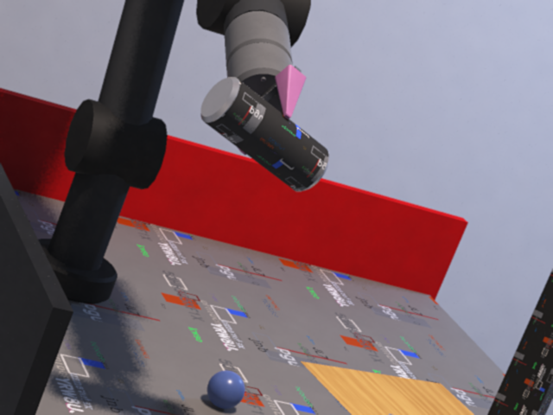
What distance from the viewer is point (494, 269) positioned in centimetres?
467.0

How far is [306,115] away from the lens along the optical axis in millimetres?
4551

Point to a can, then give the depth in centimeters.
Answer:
(264, 134), 162.7 centimeters

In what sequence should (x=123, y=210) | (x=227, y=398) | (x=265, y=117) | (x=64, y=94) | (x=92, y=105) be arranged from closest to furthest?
1. (x=265, y=117)
2. (x=227, y=398)
3. (x=92, y=105)
4. (x=123, y=210)
5. (x=64, y=94)

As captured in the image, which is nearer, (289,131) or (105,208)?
(289,131)

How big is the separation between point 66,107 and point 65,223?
36.2 cm

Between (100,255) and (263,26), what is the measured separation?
449mm

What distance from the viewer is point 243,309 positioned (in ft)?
7.393

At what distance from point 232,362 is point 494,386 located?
470mm

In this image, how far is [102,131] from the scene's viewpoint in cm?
198.9

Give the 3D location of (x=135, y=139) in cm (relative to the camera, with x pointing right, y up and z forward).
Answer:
(-16.9, 8.1, 200.7)

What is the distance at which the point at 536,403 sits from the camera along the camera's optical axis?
195.8 cm

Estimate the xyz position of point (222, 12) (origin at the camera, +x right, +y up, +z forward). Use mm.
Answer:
(-58, 208, 1795)

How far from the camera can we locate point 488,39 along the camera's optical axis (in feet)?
14.758

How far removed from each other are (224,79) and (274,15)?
0.166 m

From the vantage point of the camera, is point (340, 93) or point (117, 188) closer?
point (117, 188)

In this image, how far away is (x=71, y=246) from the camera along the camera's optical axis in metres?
2.043

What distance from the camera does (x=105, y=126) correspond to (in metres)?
1.993
